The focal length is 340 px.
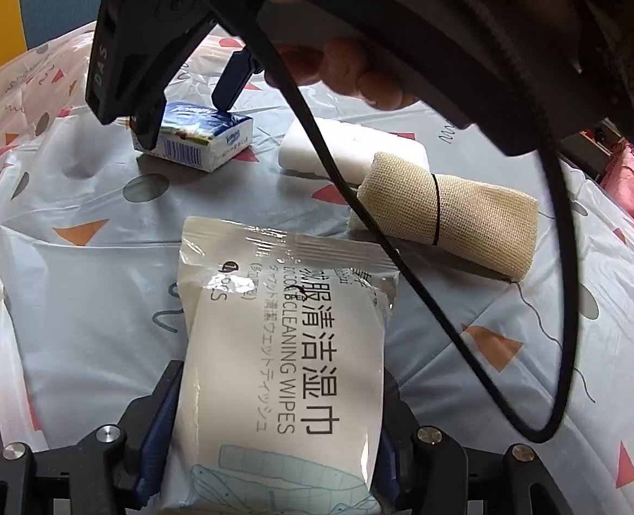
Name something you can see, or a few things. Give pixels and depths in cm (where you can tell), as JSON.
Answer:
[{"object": "black cable", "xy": [569, 282]}, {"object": "tablecloth", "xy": [95, 314], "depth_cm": 12.4}]

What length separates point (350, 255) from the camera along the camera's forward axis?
128 mm

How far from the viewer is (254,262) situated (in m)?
0.114

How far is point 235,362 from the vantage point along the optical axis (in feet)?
0.267

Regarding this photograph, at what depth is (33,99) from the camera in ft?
0.960

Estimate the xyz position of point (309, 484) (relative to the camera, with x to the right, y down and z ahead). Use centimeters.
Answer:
(0.0, 5.1, 6.4)

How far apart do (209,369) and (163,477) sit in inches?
1.24

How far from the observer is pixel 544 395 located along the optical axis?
12.1cm

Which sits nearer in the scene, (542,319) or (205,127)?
(542,319)

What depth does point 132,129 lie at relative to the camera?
0.584 ft

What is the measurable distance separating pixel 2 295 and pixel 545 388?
0.267 m

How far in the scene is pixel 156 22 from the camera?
0.293ft

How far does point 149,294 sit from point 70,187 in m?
0.117

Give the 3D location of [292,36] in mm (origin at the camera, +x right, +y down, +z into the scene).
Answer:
(-5, -77, 98)

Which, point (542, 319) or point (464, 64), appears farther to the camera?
point (542, 319)

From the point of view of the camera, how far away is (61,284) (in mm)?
130

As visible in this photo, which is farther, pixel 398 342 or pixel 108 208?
pixel 108 208

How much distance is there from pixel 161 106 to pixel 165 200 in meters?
0.057
